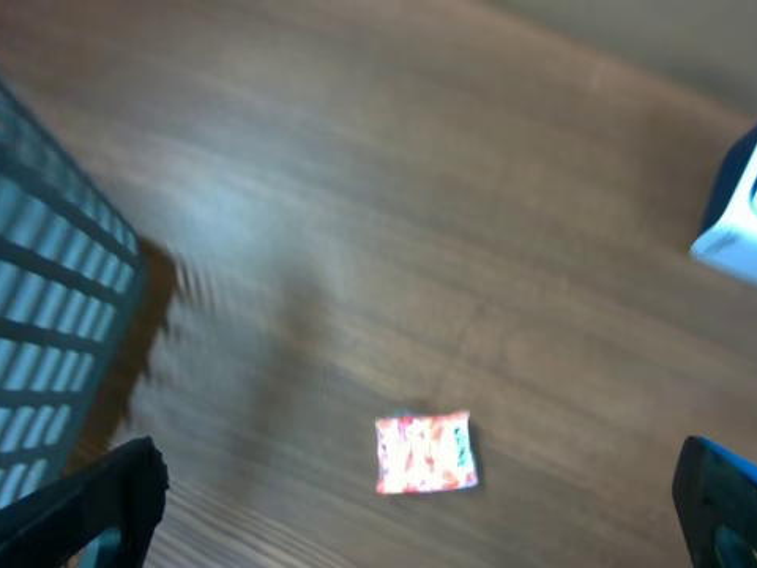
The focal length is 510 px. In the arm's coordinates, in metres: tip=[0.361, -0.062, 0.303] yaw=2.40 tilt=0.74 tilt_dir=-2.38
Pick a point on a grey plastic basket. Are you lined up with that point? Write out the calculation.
Grey plastic basket: at (29, 261)
Where the gripper would land if lowered vertically: (393, 442)
Gap right in the image ≈ -0.193 m
Gap up in the image ≈ 0.091 m
Image right, in the arm's axes = (cos(yaw), sin(yaw)) = (cos(2.40), sin(2.40)) = (-0.737, 0.675)
Image up, in the arm's axes = (-sin(yaw), cos(yaw)) = (-0.675, -0.737)
Move = gap right × image right + gap up × image up = -0.193 × (-0.737, 0.675) + 0.091 × (-0.675, -0.737) = (0.081, -0.197) m
New position = tip + move = (0.361, -0.062) + (0.081, -0.197) = (0.442, -0.259) m
Distance to move = √(0.081² + (-0.197)²) = 0.213 m
Lined up (within 0.02 m)? 0.213 ≥ 0.02, so no
